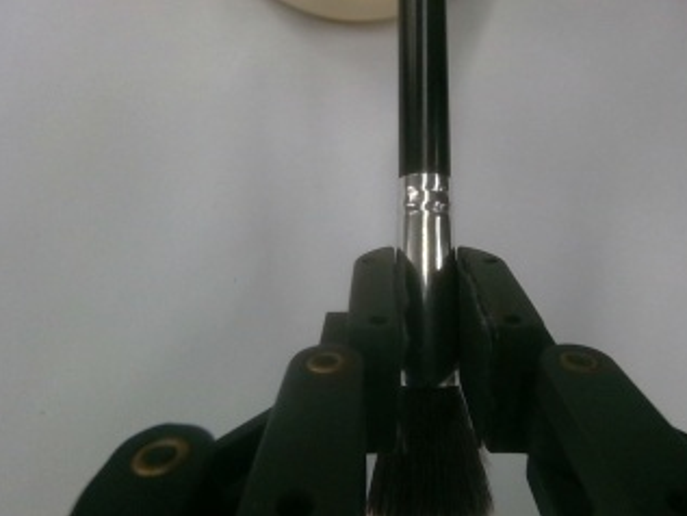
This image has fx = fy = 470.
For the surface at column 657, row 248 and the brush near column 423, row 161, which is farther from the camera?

the surface at column 657, row 248

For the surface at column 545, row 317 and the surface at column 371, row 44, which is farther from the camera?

the surface at column 371, row 44

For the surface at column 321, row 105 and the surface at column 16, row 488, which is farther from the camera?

the surface at column 321, row 105

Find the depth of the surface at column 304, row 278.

about 6.1 inches

